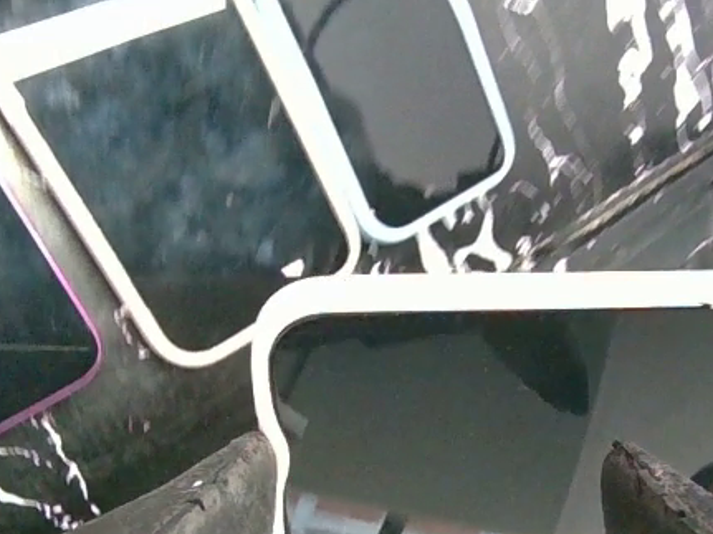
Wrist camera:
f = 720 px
How far does the TCP still need to travel forward to reach the level of the phone at (452, 386)?
0.7 centimeters
